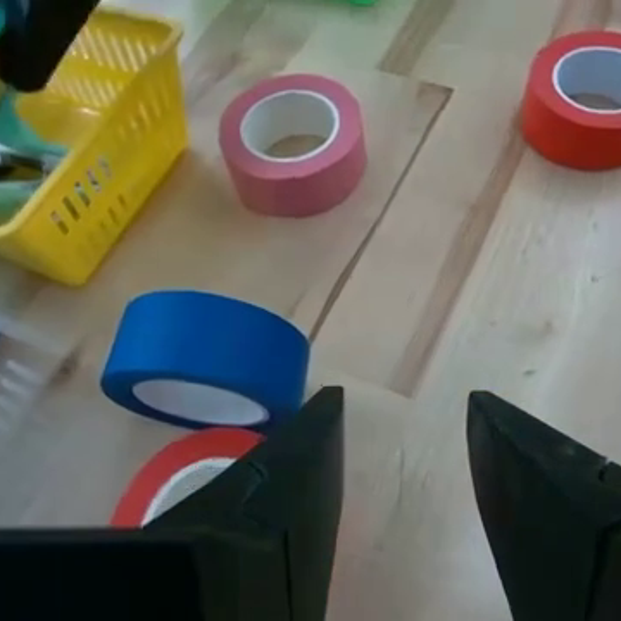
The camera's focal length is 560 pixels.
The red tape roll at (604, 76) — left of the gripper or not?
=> No
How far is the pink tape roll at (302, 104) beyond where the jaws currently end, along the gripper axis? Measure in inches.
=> Roughly 6.7 inches
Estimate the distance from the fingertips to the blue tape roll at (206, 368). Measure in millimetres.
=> Roughly 63 millimetres
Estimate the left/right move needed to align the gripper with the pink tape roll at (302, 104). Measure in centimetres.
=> Left by 3.4 centimetres
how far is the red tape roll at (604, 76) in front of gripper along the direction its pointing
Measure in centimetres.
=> Roughly 17.4 centimetres
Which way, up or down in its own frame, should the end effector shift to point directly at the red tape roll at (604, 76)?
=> Up
